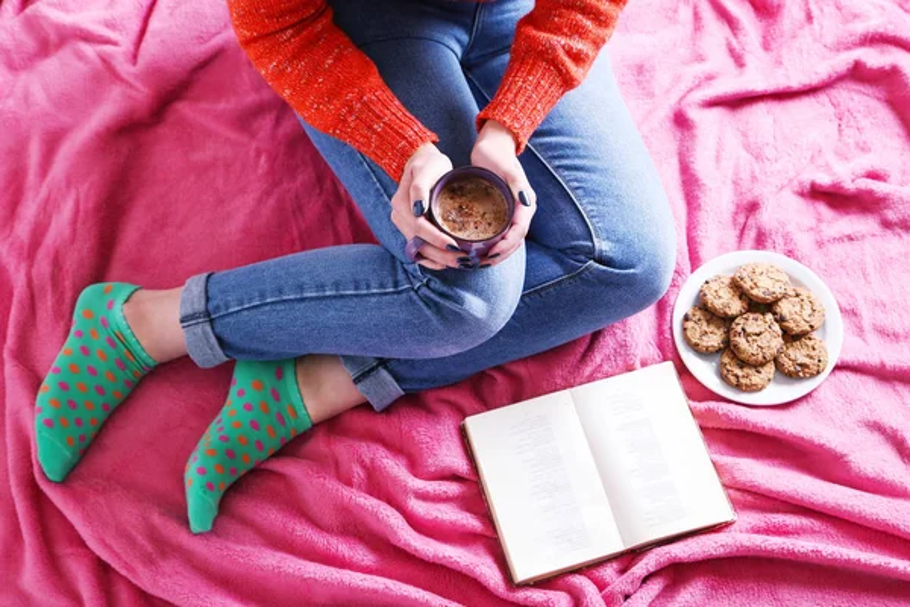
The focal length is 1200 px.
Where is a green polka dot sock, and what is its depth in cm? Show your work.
Location: (87, 378)
Edge pixels: (49, 477), (125, 284)
Size in the image = sqrt((125 - 49)^2 + (477 - 284)^2) = 207 px
Physical size ≈ 22.9 cm
Depth = focal length * physical size / size in the image = 1200 * 22.9 / 207 = 132.8 cm
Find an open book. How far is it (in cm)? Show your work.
Location: (595, 472)
Edge pixels: (486, 490), (707, 451)
Size in the image = sqrt((707 - 486)^2 + (490 - 451)^2) = 224 px
Physical size ≈ 24.9 cm
Depth = focal length * physical size / size in the image = 1200 * 24.9 / 224 = 133.4 cm
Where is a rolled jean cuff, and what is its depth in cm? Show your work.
Location: (199, 323)
Edge pixels: (191, 278), (207, 367)
Size in the image = sqrt((207 - 191)^2 + (367 - 278)^2) = 90 px
Physical size ≈ 9.6 cm
Depth = focal length * physical size / size in the image = 1200 * 9.6 / 90 = 128.0 cm
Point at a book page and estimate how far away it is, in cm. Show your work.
Location: (542, 486)
Edge pixels: (511, 405), (572, 565)
Size in the image = sqrt((572 - 511)^2 + (565 - 405)^2) = 171 px
Physical size ≈ 18.8 cm
Depth = focal length * physical size / size in the image = 1200 * 18.8 / 171 = 131.9 cm
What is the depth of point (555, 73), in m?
1.204
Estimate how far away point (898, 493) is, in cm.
132.8
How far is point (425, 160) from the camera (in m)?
1.165
